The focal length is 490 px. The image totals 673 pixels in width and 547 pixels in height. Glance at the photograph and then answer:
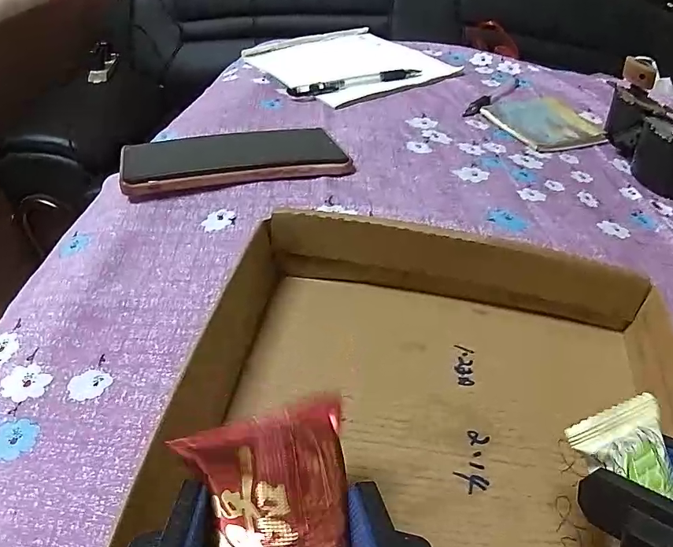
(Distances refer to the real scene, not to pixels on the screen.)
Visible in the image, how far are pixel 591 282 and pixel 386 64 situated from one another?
1.248 feet

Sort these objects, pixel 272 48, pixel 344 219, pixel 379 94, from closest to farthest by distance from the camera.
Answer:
pixel 344 219
pixel 379 94
pixel 272 48

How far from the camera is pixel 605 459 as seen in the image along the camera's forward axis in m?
0.121

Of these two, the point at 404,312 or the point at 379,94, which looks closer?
the point at 404,312

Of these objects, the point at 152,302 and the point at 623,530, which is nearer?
the point at 623,530

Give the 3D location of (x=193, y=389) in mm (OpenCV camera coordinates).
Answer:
(-52, 42, 168)

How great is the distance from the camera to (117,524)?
0.119 m

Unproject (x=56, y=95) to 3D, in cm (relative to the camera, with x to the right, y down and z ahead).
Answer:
(-76.2, -54.8, 115.0)

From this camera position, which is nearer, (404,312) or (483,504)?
(483,504)

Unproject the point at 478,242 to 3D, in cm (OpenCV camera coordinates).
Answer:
(6.7, -1.6, 22.3)

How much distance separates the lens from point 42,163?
1012mm

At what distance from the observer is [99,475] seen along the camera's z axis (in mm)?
163

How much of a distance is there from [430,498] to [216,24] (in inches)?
56.79

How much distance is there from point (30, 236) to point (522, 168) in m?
1.293

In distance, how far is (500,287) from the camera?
233mm

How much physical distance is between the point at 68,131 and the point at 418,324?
43.48 inches

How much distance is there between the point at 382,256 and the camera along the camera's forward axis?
0.779ft

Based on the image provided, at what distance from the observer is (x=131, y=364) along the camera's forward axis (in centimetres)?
20.7

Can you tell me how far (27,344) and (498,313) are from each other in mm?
242

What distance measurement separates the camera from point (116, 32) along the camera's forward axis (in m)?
1.320

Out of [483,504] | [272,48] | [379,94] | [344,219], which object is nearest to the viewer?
[483,504]

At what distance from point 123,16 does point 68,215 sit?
0.723 m

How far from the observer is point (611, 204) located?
0.329m
